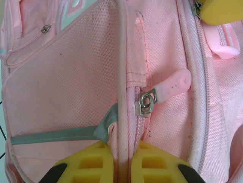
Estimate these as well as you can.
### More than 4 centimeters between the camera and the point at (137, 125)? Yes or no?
Yes

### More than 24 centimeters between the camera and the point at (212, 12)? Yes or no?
No

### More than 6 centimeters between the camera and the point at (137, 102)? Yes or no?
Yes

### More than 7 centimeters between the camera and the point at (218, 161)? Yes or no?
Yes

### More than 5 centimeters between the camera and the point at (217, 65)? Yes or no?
Yes

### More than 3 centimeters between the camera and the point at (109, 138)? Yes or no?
Yes

